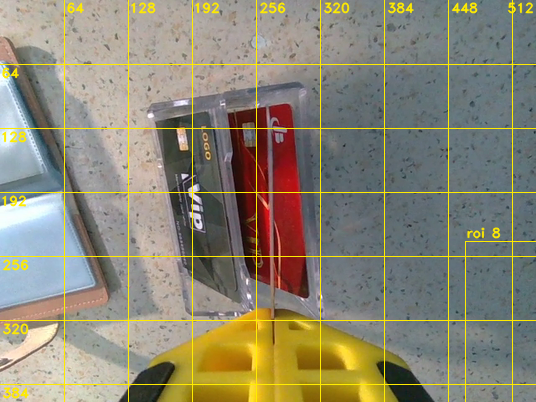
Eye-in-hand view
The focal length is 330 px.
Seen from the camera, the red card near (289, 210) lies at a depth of 14.0 cm.
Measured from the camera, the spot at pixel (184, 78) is 18.1 cm away.
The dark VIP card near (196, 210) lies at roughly 16.7 cm from the camera.
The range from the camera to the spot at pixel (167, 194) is 19.2 cm.
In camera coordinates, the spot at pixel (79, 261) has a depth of 19.5 cm.
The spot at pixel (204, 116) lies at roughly 14.1 cm from the camera.
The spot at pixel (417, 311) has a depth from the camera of 21.5 cm.
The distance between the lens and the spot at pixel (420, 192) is 19.6 cm.
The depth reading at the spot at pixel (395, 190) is 19.5 cm.
